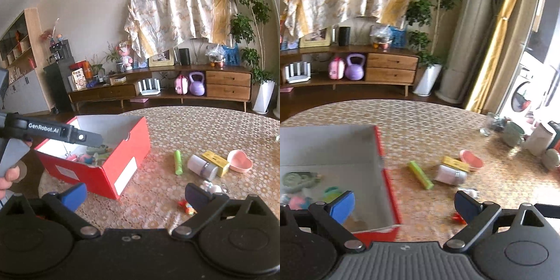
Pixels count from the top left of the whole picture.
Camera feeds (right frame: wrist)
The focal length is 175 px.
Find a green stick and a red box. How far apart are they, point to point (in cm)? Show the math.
Green stick: at (420, 174), depth: about 39.5 cm
Red box: at (388, 182), depth: about 24.4 cm
Gap across the image: about 6.1 cm
Depth gap = 39.5 - 24.4 = 15.1 cm
Total distance = sqrt(gap across the image^2 + depth gap^2) = sqrt(6.1^2 + 15.1^2) = 16.3 cm
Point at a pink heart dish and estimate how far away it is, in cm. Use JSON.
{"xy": [471, 159], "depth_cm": 47.9}
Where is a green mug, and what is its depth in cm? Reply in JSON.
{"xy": [512, 133], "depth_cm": 56.7}
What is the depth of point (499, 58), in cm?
146.3
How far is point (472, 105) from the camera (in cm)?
178.3
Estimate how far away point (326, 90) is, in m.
1.674
